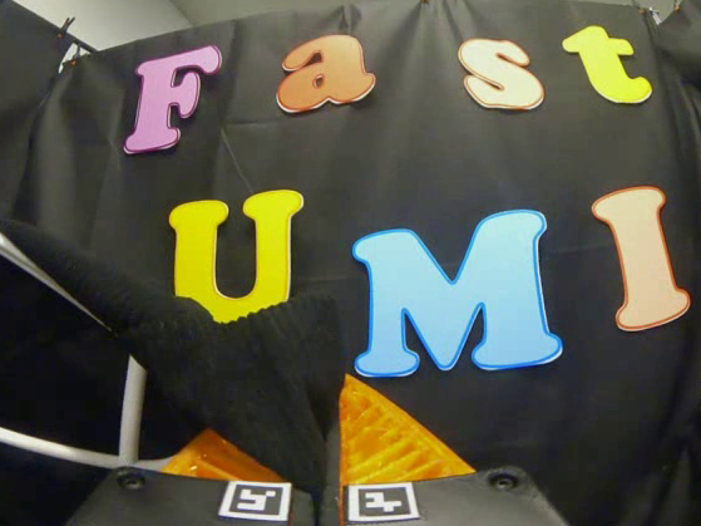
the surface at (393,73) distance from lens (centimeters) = 76.8
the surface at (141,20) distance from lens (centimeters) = 164.2
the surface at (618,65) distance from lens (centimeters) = 65.3
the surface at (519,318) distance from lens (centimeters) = 60.5
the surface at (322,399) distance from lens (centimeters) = 11.6
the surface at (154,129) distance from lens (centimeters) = 83.8
